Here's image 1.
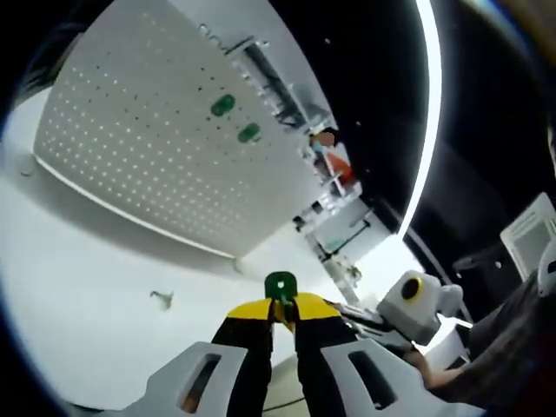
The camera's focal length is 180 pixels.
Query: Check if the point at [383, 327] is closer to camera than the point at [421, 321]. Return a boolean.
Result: False
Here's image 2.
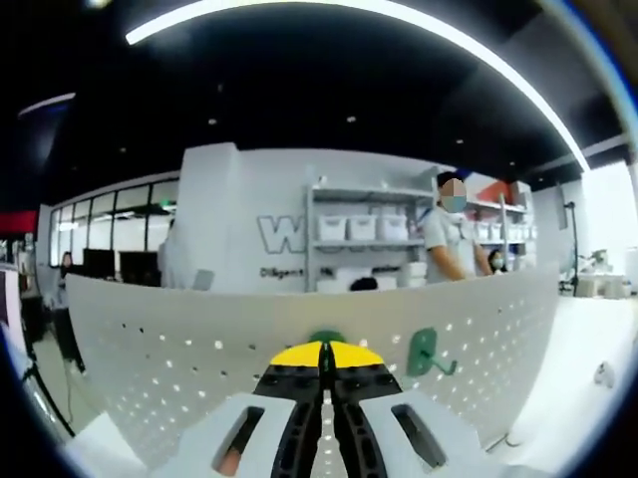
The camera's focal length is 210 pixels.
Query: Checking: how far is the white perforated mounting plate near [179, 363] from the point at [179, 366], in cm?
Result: 0.3
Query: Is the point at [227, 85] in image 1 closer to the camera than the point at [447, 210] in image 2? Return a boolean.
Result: True
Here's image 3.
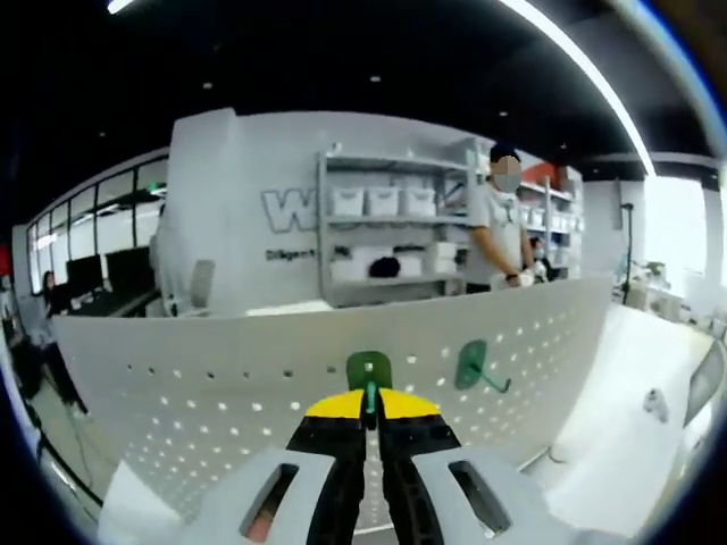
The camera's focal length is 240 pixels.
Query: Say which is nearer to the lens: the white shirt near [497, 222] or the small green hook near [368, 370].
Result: small green hook
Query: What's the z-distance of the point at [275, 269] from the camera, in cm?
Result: 247.4
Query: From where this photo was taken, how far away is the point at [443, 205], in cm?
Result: 249.1
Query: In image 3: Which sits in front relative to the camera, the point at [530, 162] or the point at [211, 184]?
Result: point at [211, 184]
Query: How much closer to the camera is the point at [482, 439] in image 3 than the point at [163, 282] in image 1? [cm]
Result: 10.9
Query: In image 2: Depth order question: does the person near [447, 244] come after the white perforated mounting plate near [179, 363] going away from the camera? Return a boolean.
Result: True
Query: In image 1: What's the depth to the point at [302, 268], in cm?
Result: 123.2
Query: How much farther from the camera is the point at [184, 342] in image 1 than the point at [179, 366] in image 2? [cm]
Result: 12.4
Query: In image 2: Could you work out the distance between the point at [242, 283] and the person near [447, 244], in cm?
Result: 225.8
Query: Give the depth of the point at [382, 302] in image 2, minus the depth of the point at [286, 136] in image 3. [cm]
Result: -204.0
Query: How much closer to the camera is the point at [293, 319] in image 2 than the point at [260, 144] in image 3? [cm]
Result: 198.6
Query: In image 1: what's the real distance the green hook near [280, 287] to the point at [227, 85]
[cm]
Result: 29.7
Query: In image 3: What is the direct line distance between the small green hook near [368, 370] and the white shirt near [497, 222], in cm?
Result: 138.9
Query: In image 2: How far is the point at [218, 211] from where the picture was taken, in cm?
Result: 230.4
